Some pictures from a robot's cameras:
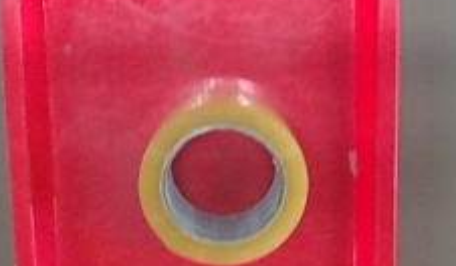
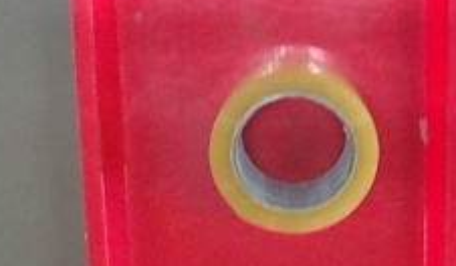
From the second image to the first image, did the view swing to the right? yes
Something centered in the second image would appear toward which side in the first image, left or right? left
